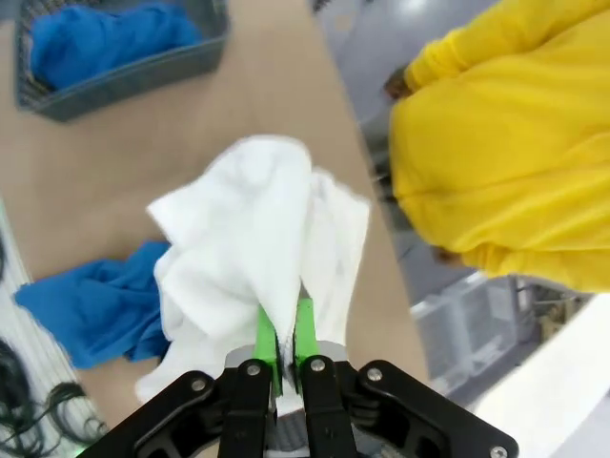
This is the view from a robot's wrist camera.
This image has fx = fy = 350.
Now find how far the point at (135, 382) is from the point at (535, 284). Use millimeters. Roughly is fine.
2195
Now find how far the point at (132, 199) is from the point at (62, 420). Use millimeters. Roughly is fine.
567
Now find how far the point at (217, 109) is from the point at (50, 21). Use millimeters. Roughly is fine.
290
For this image, determine the depth of the point at (50, 21). Use millimeters. Roughly is fine.
275
What's the distance to the point at (537, 296) from the camera position in millimeters? Roughly is fine.
1858
For this image, is the point at (217, 109) less than 1000 mm away from the camera?
yep
How far does the point at (62, 420) lie from the point of view of this shot in millimeters? Roughly is fine.
571
How far back from the lens is the point at (535, 284) in millimeters? Roughly is fine.
1840
